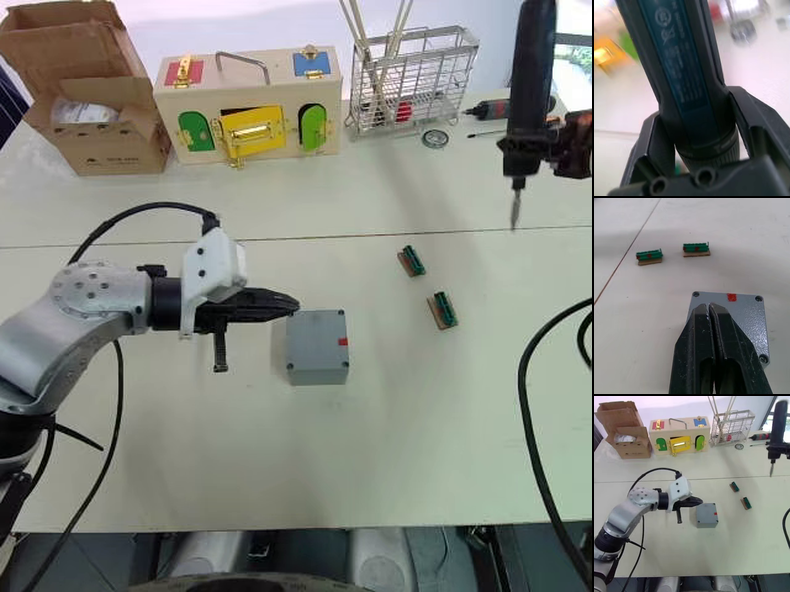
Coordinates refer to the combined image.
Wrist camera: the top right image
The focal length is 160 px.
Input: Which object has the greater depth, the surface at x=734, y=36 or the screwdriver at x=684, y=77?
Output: The surface at x=734, y=36.
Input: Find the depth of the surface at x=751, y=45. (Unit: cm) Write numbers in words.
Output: Thirty centimetres.
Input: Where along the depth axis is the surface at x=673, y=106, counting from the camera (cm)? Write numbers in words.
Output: Seven centimetres.
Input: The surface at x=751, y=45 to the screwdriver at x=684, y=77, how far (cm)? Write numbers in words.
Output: Twenty-seven centimetres.
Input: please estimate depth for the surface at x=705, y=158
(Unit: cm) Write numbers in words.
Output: Eight centimetres.
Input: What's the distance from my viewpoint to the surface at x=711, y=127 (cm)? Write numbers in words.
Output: Seven centimetres.
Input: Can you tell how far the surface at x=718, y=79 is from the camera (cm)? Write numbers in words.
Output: Seven centimetres.
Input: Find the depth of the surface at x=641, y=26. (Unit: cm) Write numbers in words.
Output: Six centimetres.
